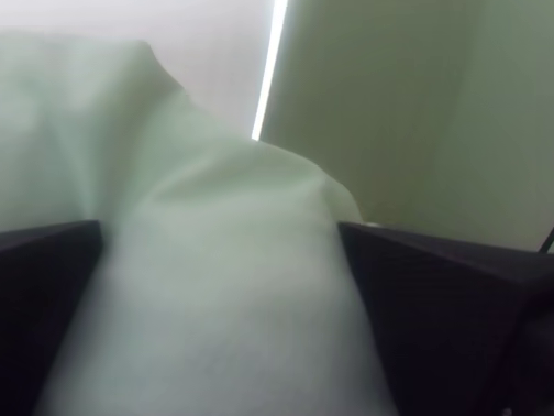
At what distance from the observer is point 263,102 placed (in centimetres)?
66.7

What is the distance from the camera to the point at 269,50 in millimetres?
604

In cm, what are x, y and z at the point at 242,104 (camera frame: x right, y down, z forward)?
(-5.9, -18.0, 63.9)

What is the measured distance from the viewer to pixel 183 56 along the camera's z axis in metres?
0.51

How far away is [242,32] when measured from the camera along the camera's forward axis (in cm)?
54.8

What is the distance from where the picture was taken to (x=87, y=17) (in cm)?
38.2

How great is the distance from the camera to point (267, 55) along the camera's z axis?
60.8 cm

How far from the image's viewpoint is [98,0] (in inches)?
14.89

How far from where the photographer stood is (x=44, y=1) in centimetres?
33.4

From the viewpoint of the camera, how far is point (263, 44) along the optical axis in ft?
1.93
